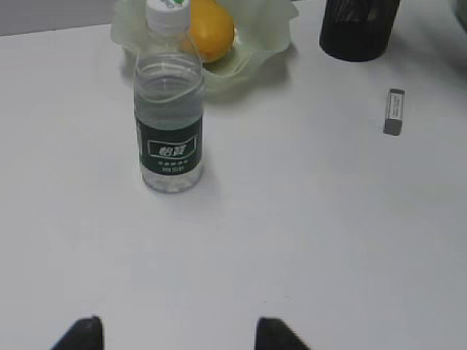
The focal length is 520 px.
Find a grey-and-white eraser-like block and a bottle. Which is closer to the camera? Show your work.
Grey-and-white eraser-like block: pixel (395, 95), depth ≈ 55.0 cm
Bottle: pixel (169, 69), depth ≈ 39.7 cm
Compare the depths: 39.7 < 55.0
Answer: bottle
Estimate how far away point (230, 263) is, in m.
0.425
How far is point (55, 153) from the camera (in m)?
0.527
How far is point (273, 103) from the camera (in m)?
0.565
